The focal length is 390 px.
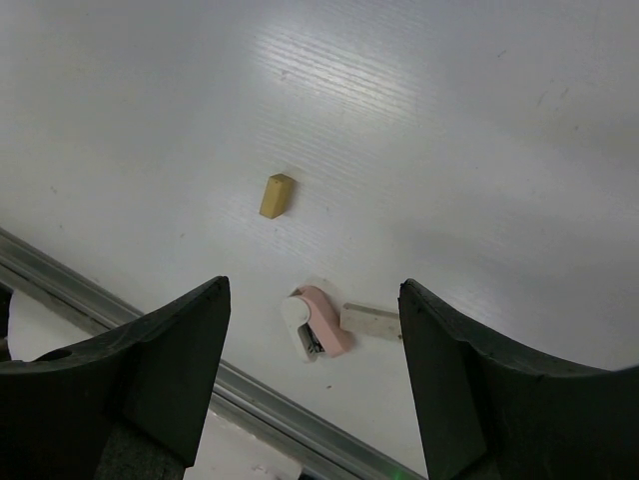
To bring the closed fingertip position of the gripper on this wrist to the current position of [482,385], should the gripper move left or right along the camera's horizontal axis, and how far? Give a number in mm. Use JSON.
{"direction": "right", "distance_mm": 33}

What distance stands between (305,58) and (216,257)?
19.1 centimetres

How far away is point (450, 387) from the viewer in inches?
3.37

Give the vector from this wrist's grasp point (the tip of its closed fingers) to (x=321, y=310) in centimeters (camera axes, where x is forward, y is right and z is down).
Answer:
(17.4, 0.1, 4.1)

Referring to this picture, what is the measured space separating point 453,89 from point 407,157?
0.179ft

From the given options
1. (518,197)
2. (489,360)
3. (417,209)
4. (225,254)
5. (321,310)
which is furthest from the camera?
(225,254)

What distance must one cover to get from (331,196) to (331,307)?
3.82 inches

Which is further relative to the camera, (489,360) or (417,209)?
(417,209)

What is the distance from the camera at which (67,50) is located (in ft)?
1.173

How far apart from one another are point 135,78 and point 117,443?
1.146 ft

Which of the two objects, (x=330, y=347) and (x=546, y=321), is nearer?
(x=546, y=321)

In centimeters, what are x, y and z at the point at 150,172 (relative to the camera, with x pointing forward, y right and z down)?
(36.5, -16.6, -6.0)

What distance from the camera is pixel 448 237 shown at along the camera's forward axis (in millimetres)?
293

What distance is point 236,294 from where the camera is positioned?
37.1 centimetres

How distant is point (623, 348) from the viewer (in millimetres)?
274

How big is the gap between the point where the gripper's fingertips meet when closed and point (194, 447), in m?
0.065

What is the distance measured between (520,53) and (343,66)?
0.384 ft

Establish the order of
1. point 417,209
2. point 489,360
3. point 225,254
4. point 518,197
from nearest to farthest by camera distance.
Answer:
point 489,360
point 518,197
point 417,209
point 225,254

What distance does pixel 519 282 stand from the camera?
0.934 feet

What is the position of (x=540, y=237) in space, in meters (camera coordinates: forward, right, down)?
(0.272, 0.148, 0.000)

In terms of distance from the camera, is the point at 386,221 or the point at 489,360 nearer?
the point at 489,360

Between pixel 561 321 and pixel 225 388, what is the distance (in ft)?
1.059

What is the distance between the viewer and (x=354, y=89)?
0.285m

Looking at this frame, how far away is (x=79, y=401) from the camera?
0.201ft

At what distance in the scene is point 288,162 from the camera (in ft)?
1.042

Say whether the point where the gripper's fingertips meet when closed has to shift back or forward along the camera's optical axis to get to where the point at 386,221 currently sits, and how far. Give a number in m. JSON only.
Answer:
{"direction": "forward", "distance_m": 0.155}

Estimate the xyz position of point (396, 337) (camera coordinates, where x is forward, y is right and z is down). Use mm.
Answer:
(316, 55, 81)
